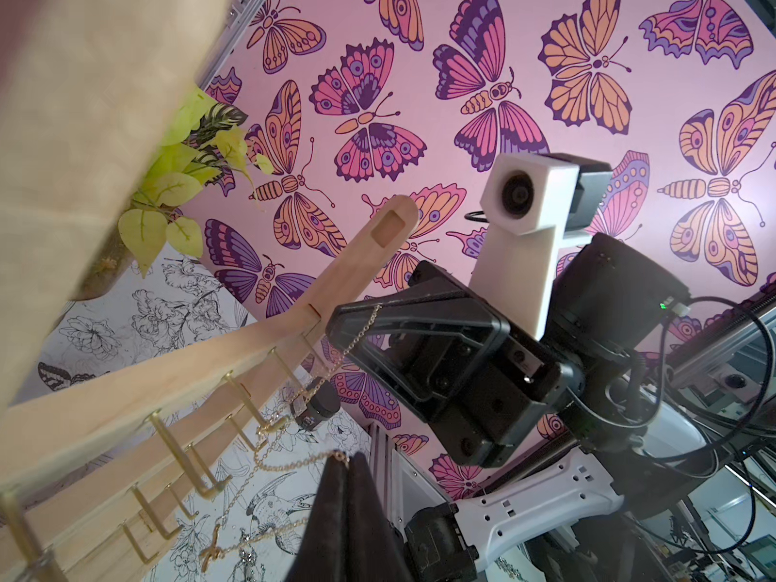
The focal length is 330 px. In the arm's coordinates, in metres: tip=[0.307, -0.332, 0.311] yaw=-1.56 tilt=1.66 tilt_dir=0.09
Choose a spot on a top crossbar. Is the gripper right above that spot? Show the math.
Top crossbar: at (150, 383)
Going straight down, the gripper lands: below the image
Error right in the image ~ -0.059 m
Error up in the image ~ 0.020 m
Image right, in the arm's axes = (cos(yaw), sin(yaw)) = (cos(-1.56), sin(-1.56)) = (0.011, -1.000)
Image up, in the arm's axes = (-sin(yaw), cos(yaw)) = (1.000, 0.011)
Move = error right * image right + error up * image up = -0.059 * (0.011, -1.000) + 0.020 * (1.000, 0.011) = (0.019, 0.059) m
Goal = tip + move = (0.307, -0.332) + (0.019, 0.059) = (0.326, -0.273) m
Distance to move = sqrt(0.019**2 + 0.059**2) = 0.062 m
Lined up (within 0.02 m)? 0.062 >= 0.02, so no
